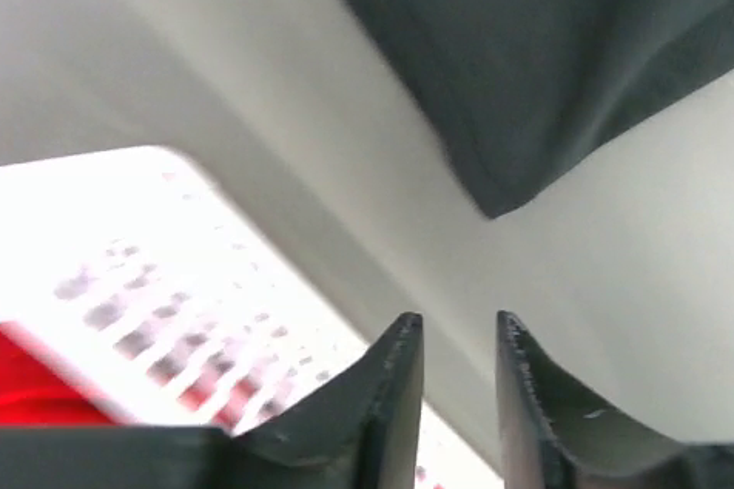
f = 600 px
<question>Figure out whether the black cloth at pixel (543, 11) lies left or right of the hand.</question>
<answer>right</answer>
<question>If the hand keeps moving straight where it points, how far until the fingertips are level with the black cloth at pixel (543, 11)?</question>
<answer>0.080 metres</answer>
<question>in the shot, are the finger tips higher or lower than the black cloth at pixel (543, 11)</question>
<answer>lower</answer>
